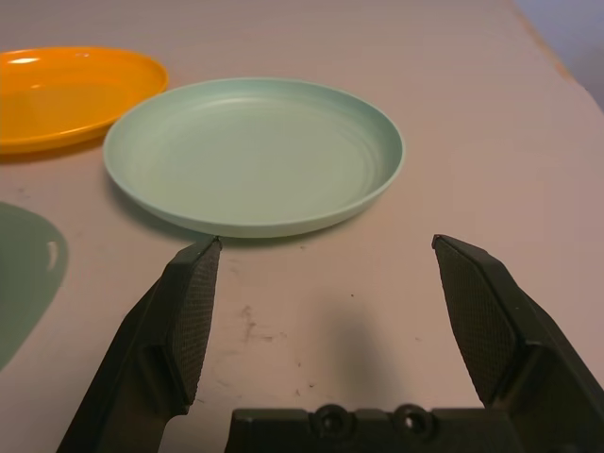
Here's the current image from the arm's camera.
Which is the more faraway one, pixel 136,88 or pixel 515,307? pixel 136,88
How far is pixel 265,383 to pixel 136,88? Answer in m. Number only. 0.283
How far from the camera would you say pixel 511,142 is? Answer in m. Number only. 0.273
